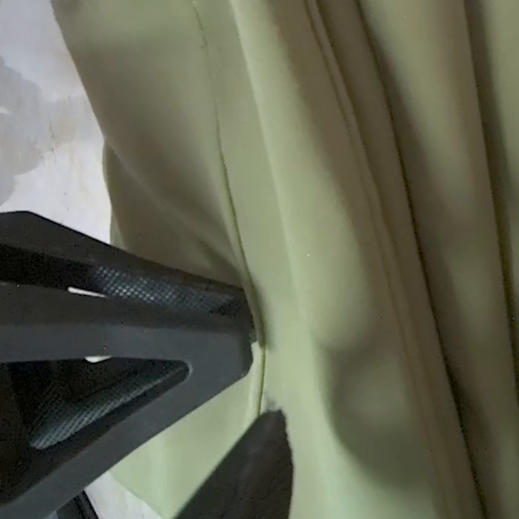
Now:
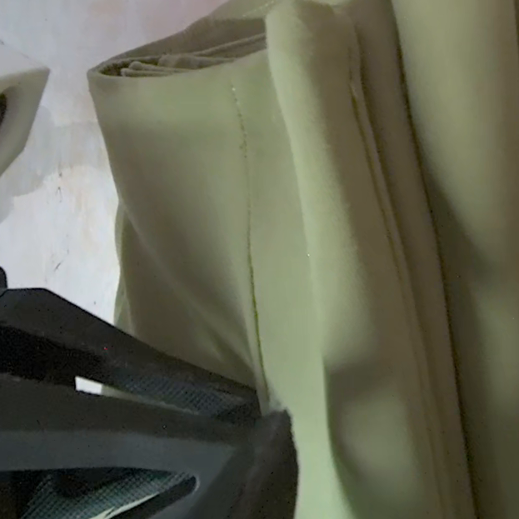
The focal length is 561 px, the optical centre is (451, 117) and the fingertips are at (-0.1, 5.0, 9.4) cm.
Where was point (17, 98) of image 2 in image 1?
out of view
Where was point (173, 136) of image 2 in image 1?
[138, 48]
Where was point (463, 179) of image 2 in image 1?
[401, 19]
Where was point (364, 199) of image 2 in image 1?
[310, 44]
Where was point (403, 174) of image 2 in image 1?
[345, 28]
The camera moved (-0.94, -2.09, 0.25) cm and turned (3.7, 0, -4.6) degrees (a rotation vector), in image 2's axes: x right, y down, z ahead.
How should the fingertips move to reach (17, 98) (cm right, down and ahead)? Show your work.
In image 1: out of view, so can't triangulate
Estimated depth ≈ 14.0 cm
Right of the camera = (x − centre x) × depth ÷ focal length = (17 − 451) × 14.0 ÷ 561 = -10.8 cm
Down from the camera = (y − centre y) × depth ÷ focal length = (98 − 117) × 14.0 ÷ 561 = -0.5 cm
From the fingertips = (right, down, depth) − fingertips = (-10.8, -0.5, 14.0) − (-0.1, 5.0, 9.4) = (-10.7, -5.5, 4.6) cm
Between the fingers? no
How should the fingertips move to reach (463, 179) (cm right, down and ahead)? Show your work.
In image 1: (401, 19)
Lens distortion: small, but non-square pixels can throw off triangulation
Estimated depth ≈ 9.4 cm
Right of the camera = (x − centre x) × depth ÷ focal length = (463 − 451) × 9.4 ÷ 561 = 0.2 cm
Down from the camera = (y − centre y) × depth ÷ focal length = (179 − 117) × 9.4 ÷ 561 = 1.0 cm
From the fingertips = (right, down, depth) − fingertips = (0.2, 1.0, 9.4) − (-0.1, 5.0, 9.4) = (0.3, -4.0, 0.0) cm
Between the fingers? no
